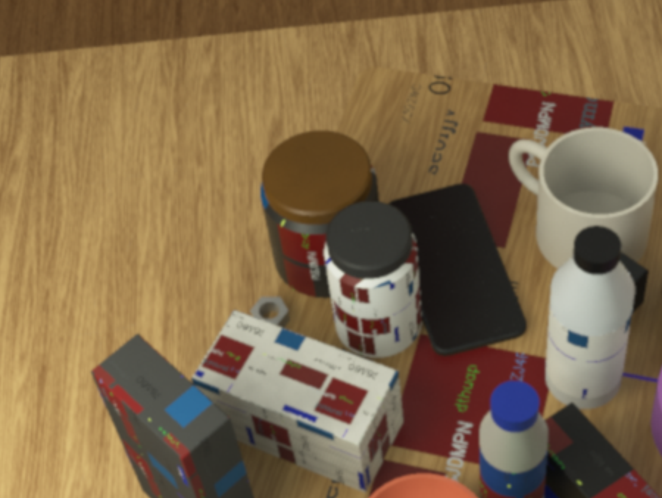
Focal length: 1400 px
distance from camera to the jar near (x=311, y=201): 101.3 centimetres.
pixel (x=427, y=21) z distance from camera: 126.4 centimetres.
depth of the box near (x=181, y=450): 83.3 centimetres.
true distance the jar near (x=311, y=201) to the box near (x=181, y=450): 24.9 centimetres.
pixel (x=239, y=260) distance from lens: 112.4 centimetres.
